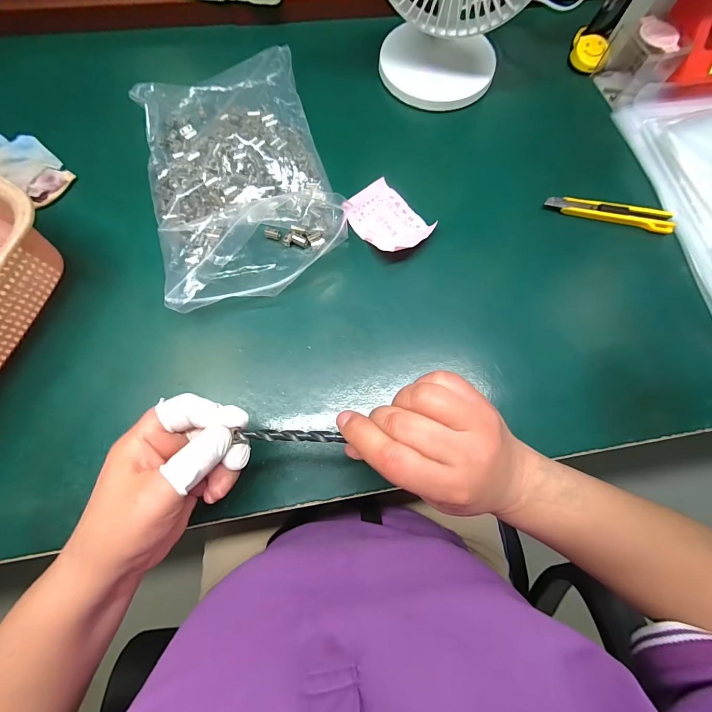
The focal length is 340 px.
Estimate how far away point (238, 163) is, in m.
0.34
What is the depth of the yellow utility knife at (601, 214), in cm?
35.8
